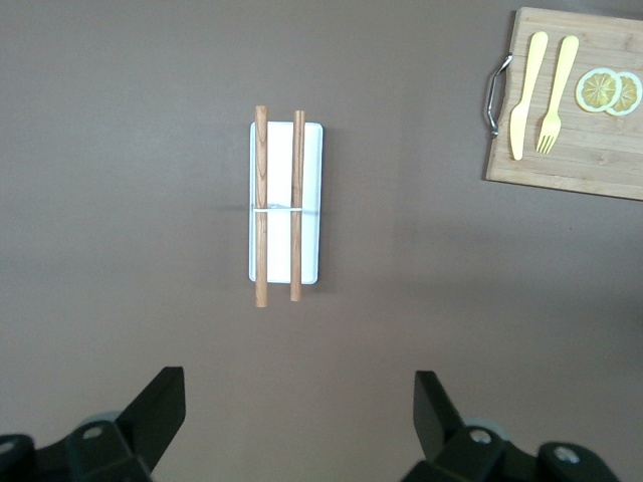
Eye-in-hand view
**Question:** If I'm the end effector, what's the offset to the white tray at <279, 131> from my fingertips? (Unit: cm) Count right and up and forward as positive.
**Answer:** [-5.4, 18.9, 40.4]

